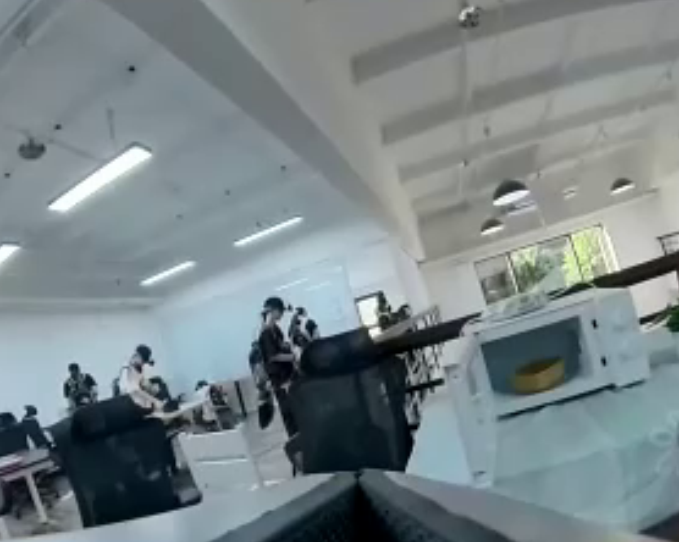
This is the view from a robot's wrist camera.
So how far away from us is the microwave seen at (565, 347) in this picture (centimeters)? 99 cm
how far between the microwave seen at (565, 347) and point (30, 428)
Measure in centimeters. 641 cm
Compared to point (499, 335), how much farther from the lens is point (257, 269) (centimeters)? 561 cm
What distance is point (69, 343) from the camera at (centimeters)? 529 cm
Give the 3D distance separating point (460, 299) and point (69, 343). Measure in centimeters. 675 cm
